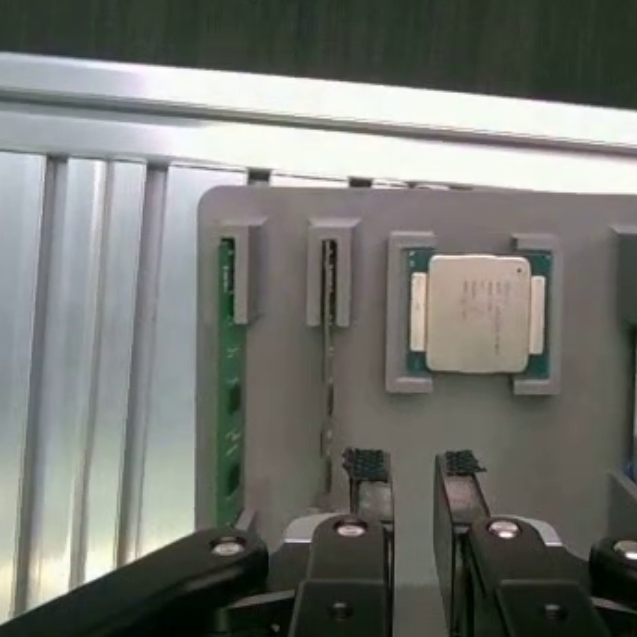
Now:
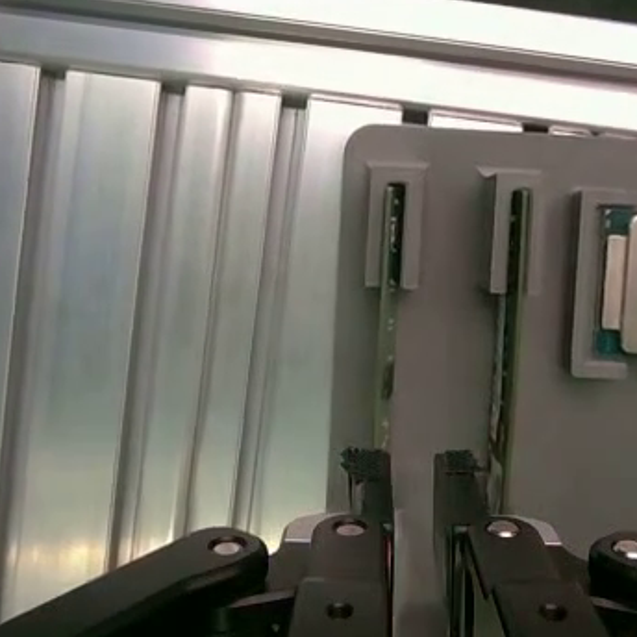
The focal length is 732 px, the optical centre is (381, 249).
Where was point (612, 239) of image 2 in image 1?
[415, 276]
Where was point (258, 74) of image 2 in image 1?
[128, 147]
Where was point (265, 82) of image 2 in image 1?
[133, 153]
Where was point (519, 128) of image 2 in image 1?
[346, 184]
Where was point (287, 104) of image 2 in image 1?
[154, 168]
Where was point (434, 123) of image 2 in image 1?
[274, 182]
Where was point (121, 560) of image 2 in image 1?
[32, 561]
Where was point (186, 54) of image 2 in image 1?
[69, 132]
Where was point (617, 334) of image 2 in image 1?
[423, 355]
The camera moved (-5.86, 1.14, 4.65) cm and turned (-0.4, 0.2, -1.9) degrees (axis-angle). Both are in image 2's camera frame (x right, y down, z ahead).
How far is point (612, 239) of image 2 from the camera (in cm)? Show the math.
Match in image 1: (415, 276)
Lens distortion: small
Corrected for the turn = (415, 276) rotated by (0.4, -0.2, 1.9) degrees = (412, 272)
Disparity in x = 412 - 612 = -200 px
Pixels from centre = 412 - 381 = 31 px
Depth = (focal length × move right - pixels from centre × move ahead) / disparity = (732 × (-5.86) - 31 × 4.65) / (-200) = (-4289.52 - 144.15) / (-200) = -4433.67 / (-200) = 22.2 cm
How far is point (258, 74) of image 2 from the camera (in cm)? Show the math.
Match in image 1: (128, 147)
Lens distortion: small
Corrected for the turn = (128, 147) rotated by (0.4, -0.2, 1.9) degrees = (128, 133)
Disparity in x = 128 - 258 = -130 px
Pixels from centre = 128 - 381 = -253 px
Depth = (focal length × move right - pixels from centre × move ahead) / disparity = (732 × (-5.86) - (-253) × 4.65) / (-130) = (-4289.52 - (-1176.45)) / (-130) = -3113.07 / (-130) = 23.9 cm
